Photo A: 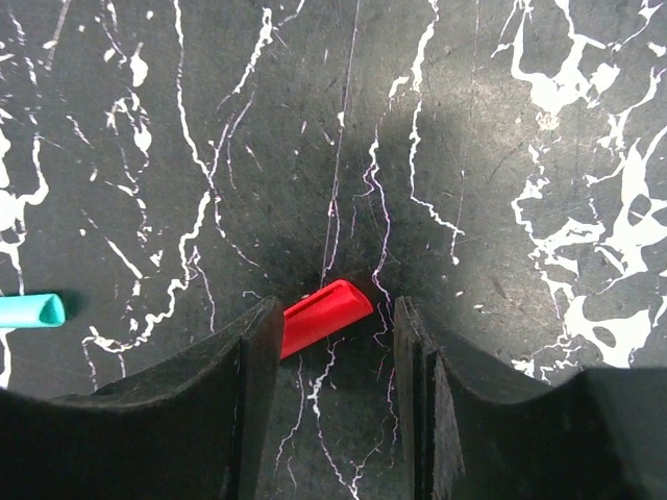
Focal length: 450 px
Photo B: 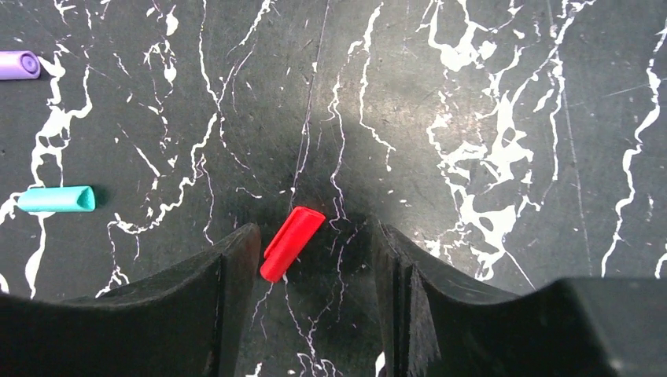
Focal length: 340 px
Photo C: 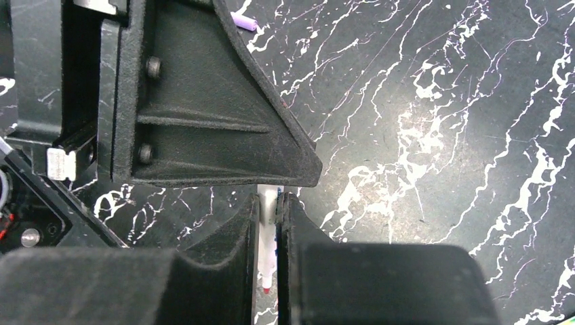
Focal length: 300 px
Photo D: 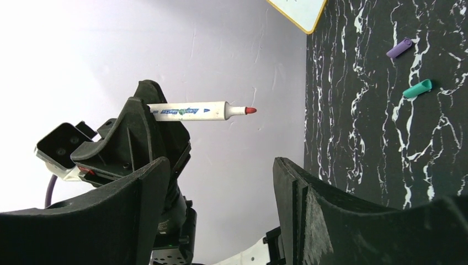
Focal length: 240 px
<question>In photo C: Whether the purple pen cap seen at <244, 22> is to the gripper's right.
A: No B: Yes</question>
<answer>A: No</answer>
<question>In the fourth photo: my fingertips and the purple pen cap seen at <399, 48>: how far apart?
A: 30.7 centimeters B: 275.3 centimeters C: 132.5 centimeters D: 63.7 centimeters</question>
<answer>A: 30.7 centimeters</answer>
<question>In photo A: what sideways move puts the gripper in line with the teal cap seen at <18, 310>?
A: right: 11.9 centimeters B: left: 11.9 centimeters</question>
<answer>B: left: 11.9 centimeters</answer>
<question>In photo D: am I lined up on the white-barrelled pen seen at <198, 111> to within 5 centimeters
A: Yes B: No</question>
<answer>A: Yes</answer>
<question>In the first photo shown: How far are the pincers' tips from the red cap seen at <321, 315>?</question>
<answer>0.6 centimeters.</answer>
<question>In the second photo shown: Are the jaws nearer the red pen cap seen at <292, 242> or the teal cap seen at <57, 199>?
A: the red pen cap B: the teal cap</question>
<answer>A: the red pen cap</answer>
